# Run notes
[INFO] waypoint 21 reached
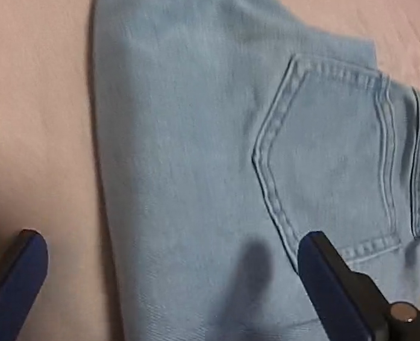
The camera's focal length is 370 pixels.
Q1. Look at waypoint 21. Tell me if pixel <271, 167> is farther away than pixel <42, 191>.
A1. Yes.

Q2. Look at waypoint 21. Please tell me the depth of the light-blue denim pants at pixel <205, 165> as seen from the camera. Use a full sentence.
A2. The distance from the camera to the light-blue denim pants at pixel <205, 165> is 127 mm.

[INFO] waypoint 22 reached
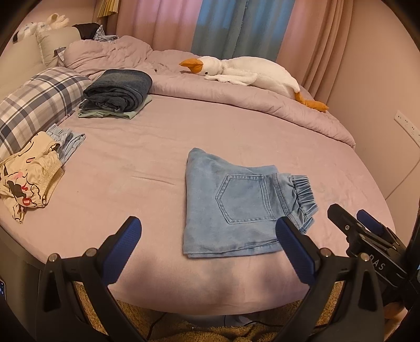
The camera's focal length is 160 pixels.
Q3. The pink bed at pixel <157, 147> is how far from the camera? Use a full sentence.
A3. The pink bed at pixel <157, 147> is at a depth of 374 mm.

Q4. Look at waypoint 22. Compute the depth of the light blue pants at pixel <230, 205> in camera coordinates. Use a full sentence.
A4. The estimated depth of the light blue pants at pixel <230, 205> from the camera is 275 mm.

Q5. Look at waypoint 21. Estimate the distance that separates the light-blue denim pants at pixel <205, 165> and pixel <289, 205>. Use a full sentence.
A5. As the crow flies, the light-blue denim pants at pixel <205, 165> to pixel <289, 205> is 41 mm.

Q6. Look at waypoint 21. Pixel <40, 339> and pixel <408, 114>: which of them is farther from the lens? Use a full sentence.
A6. Between pixel <40, 339> and pixel <408, 114>, the one lying at greater depth is pixel <408, 114>.

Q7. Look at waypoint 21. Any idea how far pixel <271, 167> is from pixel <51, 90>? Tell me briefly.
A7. The Euclidean distance from pixel <271, 167> to pixel <51, 90> measures 89 mm.

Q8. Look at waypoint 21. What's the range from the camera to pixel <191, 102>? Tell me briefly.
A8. The camera is separated from pixel <191, 102> by 130 mm.

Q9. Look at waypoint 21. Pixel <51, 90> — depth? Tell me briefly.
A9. The z-distance from the camera to pixel <51, 90> is 124 mm.

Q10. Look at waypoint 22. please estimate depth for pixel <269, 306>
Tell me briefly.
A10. Pixel <269, 306> is at a depth of 171 mm.

